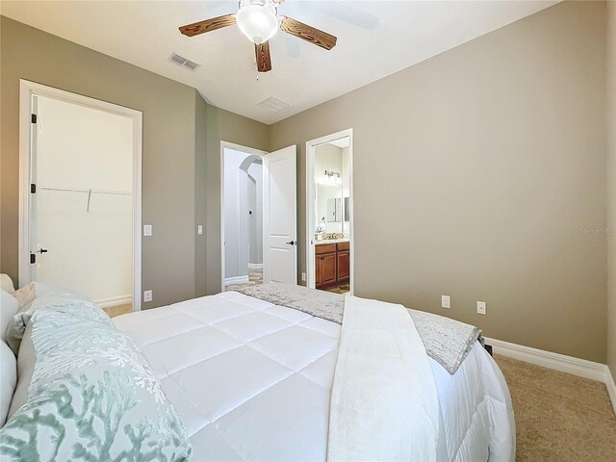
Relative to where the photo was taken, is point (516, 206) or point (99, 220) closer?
point (516, 206)

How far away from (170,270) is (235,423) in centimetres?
276

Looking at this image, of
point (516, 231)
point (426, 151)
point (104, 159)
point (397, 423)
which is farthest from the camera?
point (104, 159)

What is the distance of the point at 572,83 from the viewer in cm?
200

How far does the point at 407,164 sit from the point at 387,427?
8.81 ft

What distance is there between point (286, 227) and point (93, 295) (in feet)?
9.35

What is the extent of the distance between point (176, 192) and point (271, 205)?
1510 mm

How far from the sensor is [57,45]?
2.37 meters

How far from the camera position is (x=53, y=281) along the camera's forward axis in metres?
3.41

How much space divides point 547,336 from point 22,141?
15.1 feet

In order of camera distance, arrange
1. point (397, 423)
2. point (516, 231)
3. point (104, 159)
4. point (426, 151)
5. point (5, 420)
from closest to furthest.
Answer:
point (5, 420), point (397, 423), point (516, 231), point (426, 151), point (104, 159)

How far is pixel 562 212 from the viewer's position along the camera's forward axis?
2041 millimetres

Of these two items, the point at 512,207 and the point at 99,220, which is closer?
the point at 512,207

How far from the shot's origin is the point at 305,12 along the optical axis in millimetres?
2113

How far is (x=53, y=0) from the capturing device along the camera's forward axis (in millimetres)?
1993

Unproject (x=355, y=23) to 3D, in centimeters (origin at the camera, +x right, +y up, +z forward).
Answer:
(40, 174, 221)

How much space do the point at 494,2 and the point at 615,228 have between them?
1.85m

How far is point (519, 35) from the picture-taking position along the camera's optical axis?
2.21 m

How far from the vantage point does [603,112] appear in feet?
6.21

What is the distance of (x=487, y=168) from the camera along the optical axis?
2.38 meters

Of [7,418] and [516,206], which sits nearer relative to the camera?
[7,418]

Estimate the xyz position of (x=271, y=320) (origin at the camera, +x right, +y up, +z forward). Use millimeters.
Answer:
(-193, -480, 1407)

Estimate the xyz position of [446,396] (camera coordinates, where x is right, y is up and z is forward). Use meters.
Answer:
(0.47, -0.57, 0.91)
